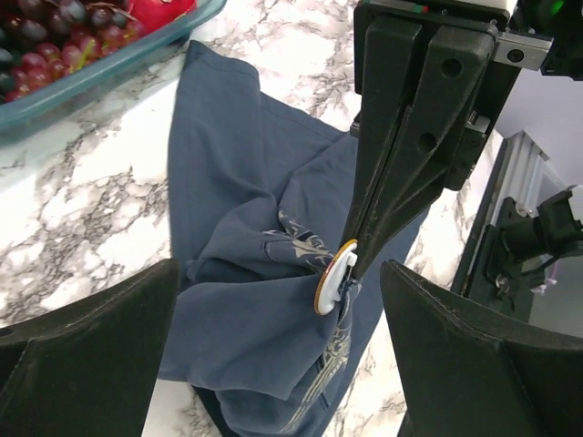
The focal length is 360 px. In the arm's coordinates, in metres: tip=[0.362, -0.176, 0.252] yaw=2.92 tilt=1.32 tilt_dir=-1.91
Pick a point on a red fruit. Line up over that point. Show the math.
Red fruit: pixel (160, 15)
Spot straight below the gripper: (213, 313)
Gap right in the picture ≈ -0.077 m
Gap up in the picture ≈ 0.302 m
Picture right, in the arm's axes = (cos(yaw), sin(yaw)) = (cos(2.92), sin(2.92)) = (-0.976, 0.220)
Picture up, in the arm's axes = (-sin(yaw), cos(yaw)) = (-0.220, -0.976)
Move = gap right × picture right + gap up × picture up = -0.077 × (-0.976, 0.220) + 0.302 × (-0.220, -0.976) = (0.009, -0.312) m
New position = tip + move = (0.362, -0.176) + (0.009, -0.312) = (0.371, -0.488) m
Length of the move = √(0.009² + (-0.312)²) = 0.312 m
Lined up already (within 0.02 m)? 0.312 ≥ 0.02, so no
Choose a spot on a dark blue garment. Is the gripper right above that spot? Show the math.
Dark blue garment: pixel (261, 173)
Spot straight below the gripper: (213, 313)
Gap right in the picture ≈ 0.065 m
Gap up in the picture ≈ 0.188 m
Picture right, in the arm's axes = (cos(yaw), sin(yaw)) = (cos(2.92), sin(2.92)) = (-0.976, 0.220)
Picture up, in the arm's axes = (-sin(yaw), cos(yaw)) = (-0.220, -0.976)
Move = gap right × picture right + gap up × picture up = 0.065 × (-0.976, 0.220) + 0.188 × (-0.220, -0.976) = (-0.105, -0.169) m
New position = tip + move = (0.362, -0.176) + (-0.105, -0.169) = (0.257, -0.345) m
Length of the move = √((-0.105)² + (-0.169)²) = 0.199 m
Lined up (within 0.02 m)? 0.199 ≥ 0.02, so no
